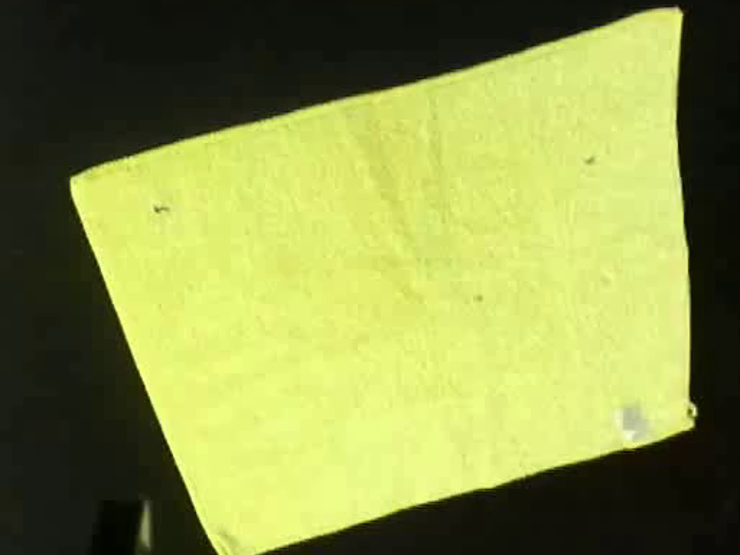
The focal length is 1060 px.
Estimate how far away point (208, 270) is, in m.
0.614
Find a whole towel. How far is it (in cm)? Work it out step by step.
Location: (417, 300)
Endpoints: (139, 373), (682, 215)
Size in the image = sqrt((682 - 139)**2 + (373 - 215)**2) = 566 px
True size ~ 33.7 cm
Depth = focal length * true size / size in the image = 1060 * 33.7 / 566 = 63.1 cm
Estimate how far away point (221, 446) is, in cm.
67.9
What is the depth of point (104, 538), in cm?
14.3
